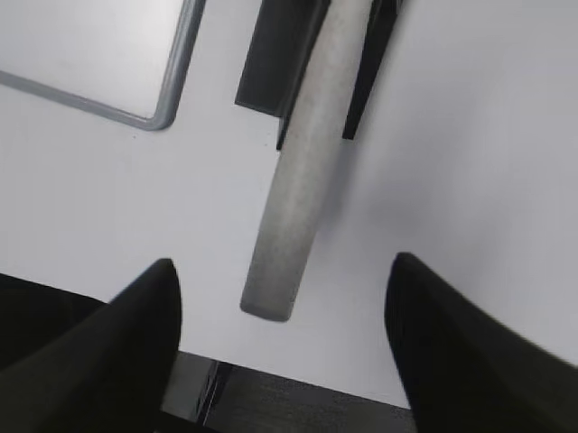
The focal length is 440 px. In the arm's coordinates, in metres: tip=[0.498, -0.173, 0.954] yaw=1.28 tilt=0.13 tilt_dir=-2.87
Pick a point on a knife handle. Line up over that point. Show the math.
Knife handle: pixel (302, 172)
Where the gripper would land: (290, 253)
Gap right in the picture: about 0.004 m
Gap up in the picture: about 0.026 m
Picture right, in the arm's axes = (cos(yaw), sin(yaw)) = (cos(1.28), sin(1.28)) = (0.287, 0.958)
Picture up, in the arm's axes = (-sin(yaw), cos(yaw)) = (-0.958, 0.287)
Move = gap right * picture right + gap up * picture up = 0.004 * (0.287, 0.958) + 0.026 * (-0.958, 0.287) = (-0.024, 0.011) m
New position = tip + move = (0.498, -0.173) + (-0.024, 0.011) = (0.474, -0.162) m
Length of the move = sqrt((-0.024)^2 + 0.011^2) = 0.026 m
Lined up already (within 0.02 m)? 0.026 >= 0.02, so no
